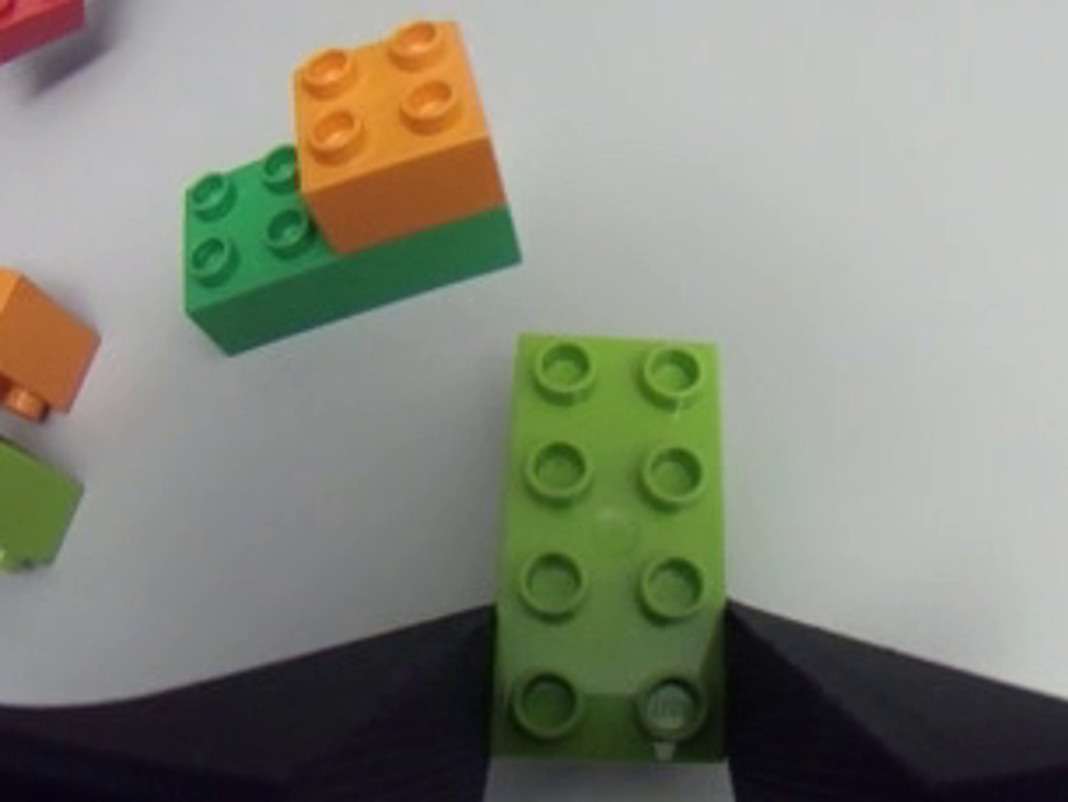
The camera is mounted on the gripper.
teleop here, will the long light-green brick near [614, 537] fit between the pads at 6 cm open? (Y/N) Y
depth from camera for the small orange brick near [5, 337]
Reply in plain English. Close to 12.1 cm.
